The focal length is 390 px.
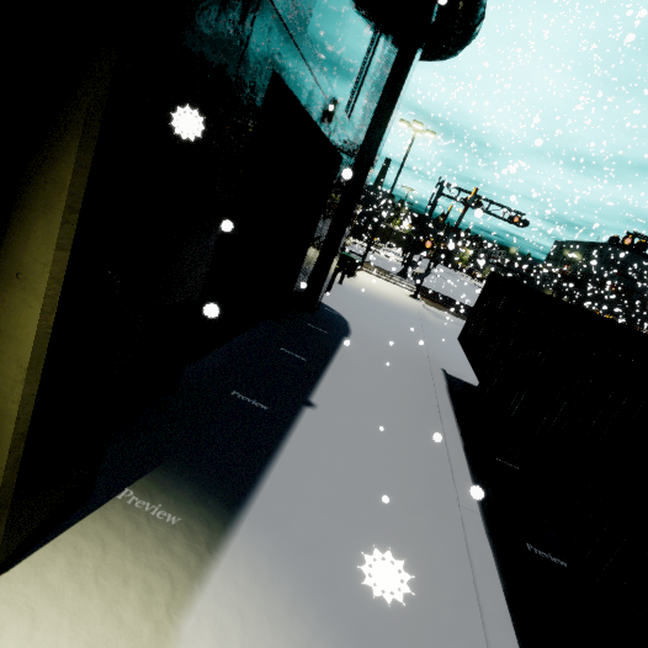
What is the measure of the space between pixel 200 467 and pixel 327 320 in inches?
317

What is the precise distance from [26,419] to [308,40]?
5.24 metres

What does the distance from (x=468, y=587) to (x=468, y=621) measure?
46 centimetres

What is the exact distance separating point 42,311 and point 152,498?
250 cm

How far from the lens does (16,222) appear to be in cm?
223

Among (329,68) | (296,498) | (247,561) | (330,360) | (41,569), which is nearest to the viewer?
(41,569)

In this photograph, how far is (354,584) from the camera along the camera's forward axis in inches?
156

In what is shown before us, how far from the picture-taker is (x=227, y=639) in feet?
10.3

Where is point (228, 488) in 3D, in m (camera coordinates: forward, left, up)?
(4.55, 1.05, -1.84)

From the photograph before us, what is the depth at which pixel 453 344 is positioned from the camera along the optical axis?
17.7m

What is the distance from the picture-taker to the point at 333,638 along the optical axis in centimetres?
342

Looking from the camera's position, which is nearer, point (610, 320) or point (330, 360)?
point (610, 320)

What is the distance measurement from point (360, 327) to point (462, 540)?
8531 millimetres

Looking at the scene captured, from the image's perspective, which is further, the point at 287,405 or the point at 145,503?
the point at 287,405

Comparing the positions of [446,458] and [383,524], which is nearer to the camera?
[383,524]

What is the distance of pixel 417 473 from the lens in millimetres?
6223

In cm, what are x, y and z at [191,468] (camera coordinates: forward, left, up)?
(461, 148, -164)

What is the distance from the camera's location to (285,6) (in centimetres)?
417

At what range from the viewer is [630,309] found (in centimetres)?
6082

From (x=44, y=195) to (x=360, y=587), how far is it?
418 cm

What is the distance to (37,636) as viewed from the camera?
9.07ft

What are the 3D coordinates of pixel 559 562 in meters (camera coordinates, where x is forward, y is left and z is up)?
(5.94, -3.59, -3.61)

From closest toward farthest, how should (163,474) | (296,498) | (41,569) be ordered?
(41,569) → (163,474) → (296,498)
